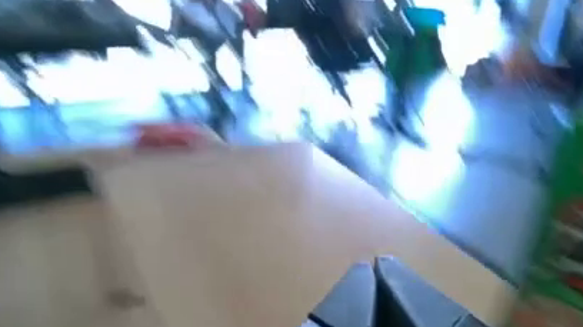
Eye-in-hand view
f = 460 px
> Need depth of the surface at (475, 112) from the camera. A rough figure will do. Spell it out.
three hundred seventy-nine centimetres
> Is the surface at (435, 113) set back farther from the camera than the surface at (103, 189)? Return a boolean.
true
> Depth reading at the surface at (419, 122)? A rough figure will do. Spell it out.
three hundred forty-nine centimetres
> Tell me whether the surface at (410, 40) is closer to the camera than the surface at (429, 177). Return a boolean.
false
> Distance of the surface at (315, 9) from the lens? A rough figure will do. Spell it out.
two hundred seventy-eight centimetres
